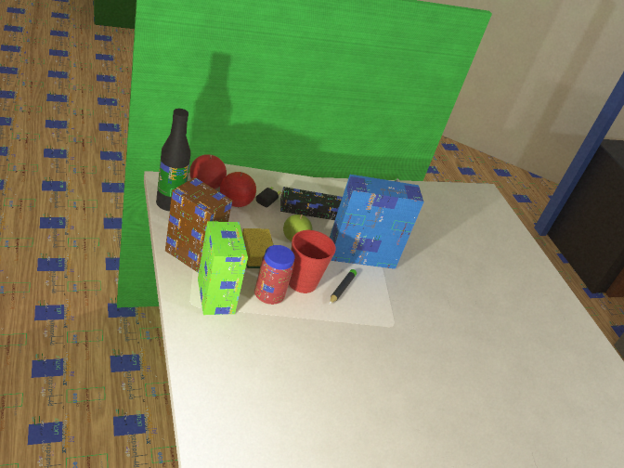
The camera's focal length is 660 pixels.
[request] What's the range from the camera to the spot at (589, 432) in centimeters?
[reply] around 124 centimetres
[request] Work out how far the box at (222, 267) is from the camera's viewpoint. In centimeters, please.
[reply] around 117 centimetres
[request] The spot at (292, 100) to the spot at (208, 257), how far in centimeters?
[reply] around 84 centimetres
[request] What distance is there between the box at (222, 267) and the spot at (304, 224) in centimeters?
[reply] around 30 centimetres
[request] Determine the distance from the spot at (307, 248) to the marker at (343, 285). In centimeters, please.
[reply] around 11 centimetres
[request] What depth does the camera see the marker at (343, 285) at in centimeters?
[reply] around 136 centimetres
